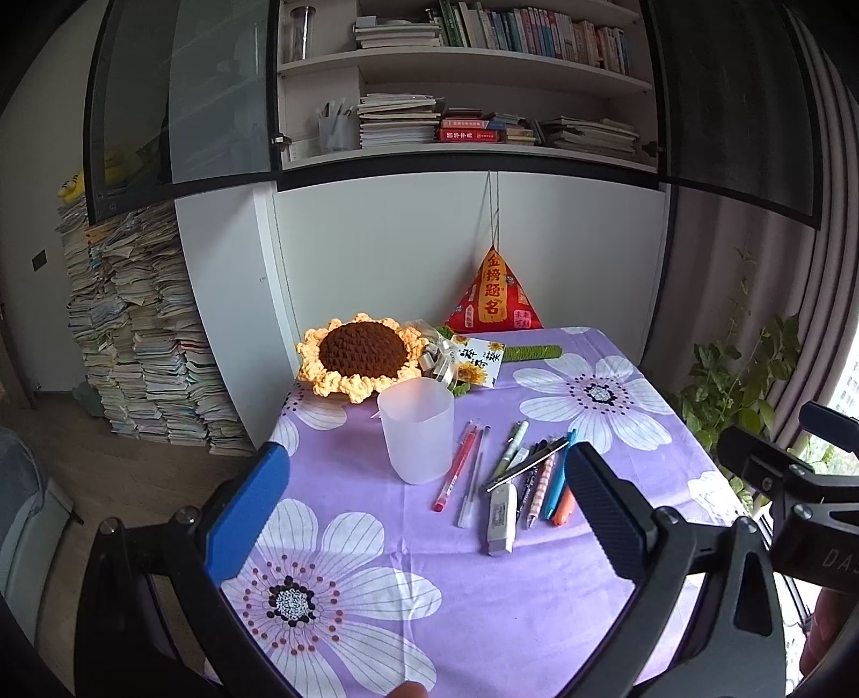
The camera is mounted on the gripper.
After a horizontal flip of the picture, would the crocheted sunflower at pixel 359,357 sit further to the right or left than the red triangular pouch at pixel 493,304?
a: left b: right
b
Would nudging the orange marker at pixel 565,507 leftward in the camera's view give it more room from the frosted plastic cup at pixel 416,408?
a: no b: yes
a
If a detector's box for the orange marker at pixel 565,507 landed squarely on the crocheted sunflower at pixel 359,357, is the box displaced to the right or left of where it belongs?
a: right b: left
b
